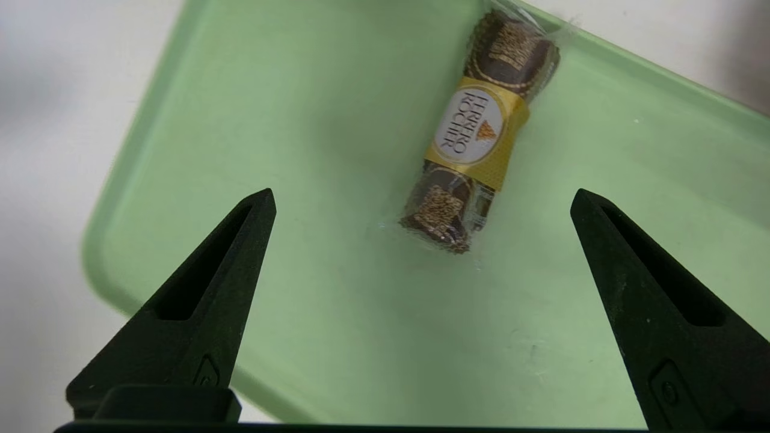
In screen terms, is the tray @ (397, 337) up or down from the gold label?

Down.

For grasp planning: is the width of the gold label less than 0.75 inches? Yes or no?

No.

